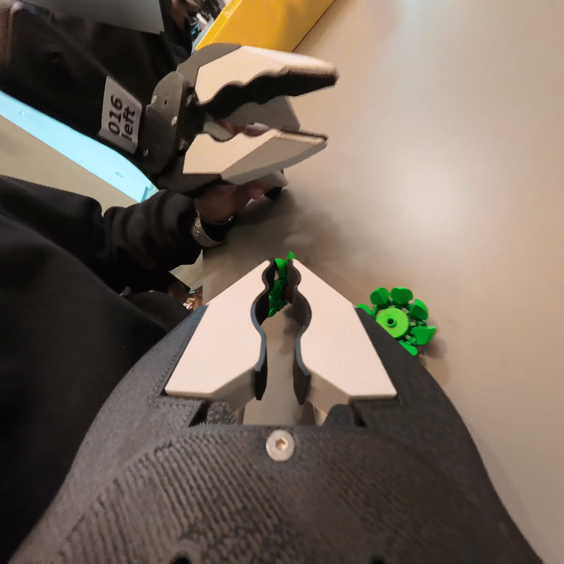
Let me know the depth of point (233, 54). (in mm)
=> 137
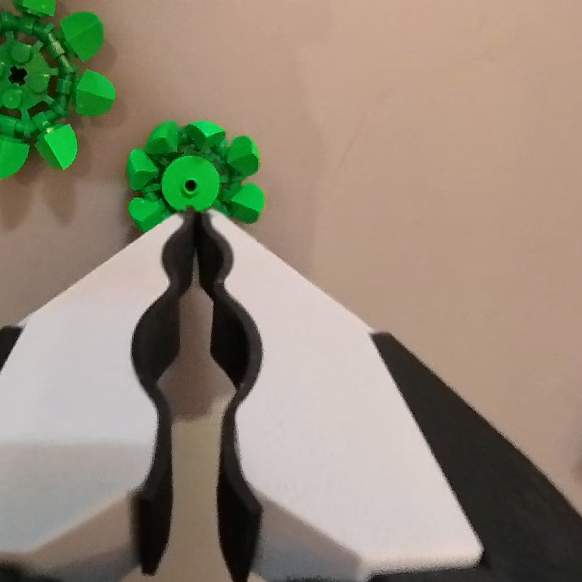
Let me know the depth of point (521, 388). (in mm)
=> 217
